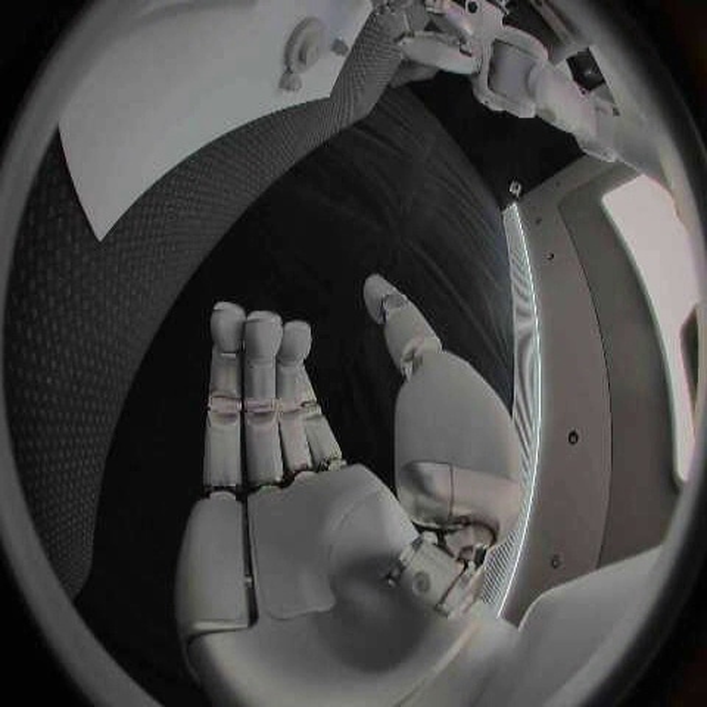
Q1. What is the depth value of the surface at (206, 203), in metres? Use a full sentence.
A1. Relative to the camera, the surface at (206, 203) sits at a depth of 0.179 m.

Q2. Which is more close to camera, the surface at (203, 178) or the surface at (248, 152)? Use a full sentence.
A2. Checking the surface at (203, 178) against the surface at (248, 152), the one with less depth is the surface at (203, 178).

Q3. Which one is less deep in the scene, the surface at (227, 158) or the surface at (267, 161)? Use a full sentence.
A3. Out of the surface at (227, 158) and the surface at (267, 161), closest to the camera is the surface at (227, 158).

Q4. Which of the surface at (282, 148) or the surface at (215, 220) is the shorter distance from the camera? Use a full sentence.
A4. For the surface at (282, 148) versus the surface at (215, 220), closer to the camera is the surface at (215, 220).

